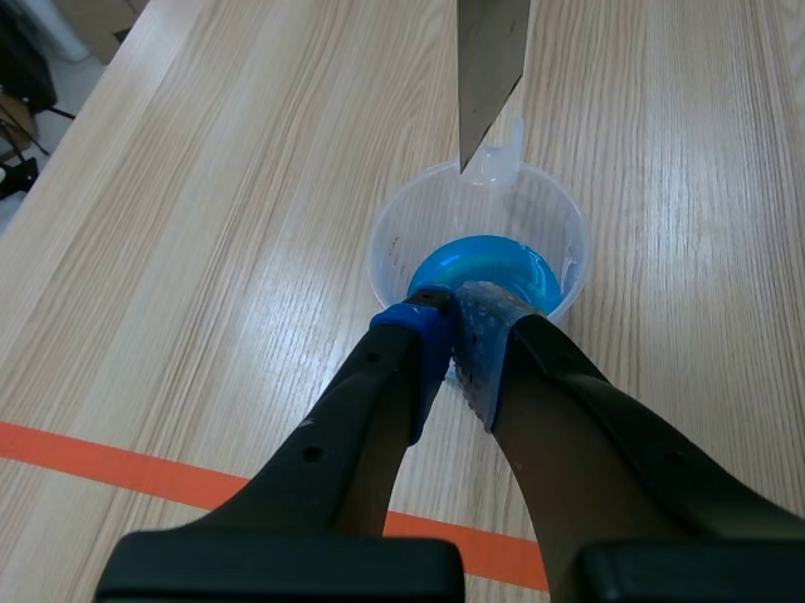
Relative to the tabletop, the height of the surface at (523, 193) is 7 cm.
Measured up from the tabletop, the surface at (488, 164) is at 8 cm.
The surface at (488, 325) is 16 cm above the tabletop.
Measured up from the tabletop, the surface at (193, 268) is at 0 cm.
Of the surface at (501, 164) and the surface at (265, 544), the surface at (265, 544) is higher.
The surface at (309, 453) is 19 cm above the tabletop.
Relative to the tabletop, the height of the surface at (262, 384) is 0 cm.
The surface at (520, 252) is 4 cm above the tabletop.
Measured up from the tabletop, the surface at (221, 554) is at 21 cm.
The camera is 26 cm above the tabletop.
